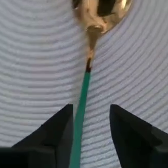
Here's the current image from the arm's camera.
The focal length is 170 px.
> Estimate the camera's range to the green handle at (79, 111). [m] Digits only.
0.135
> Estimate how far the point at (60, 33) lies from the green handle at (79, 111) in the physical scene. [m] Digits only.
0.063
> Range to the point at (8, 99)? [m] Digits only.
0.132
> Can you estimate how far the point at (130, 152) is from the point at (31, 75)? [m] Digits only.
0.090
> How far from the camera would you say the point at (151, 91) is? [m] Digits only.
0.137
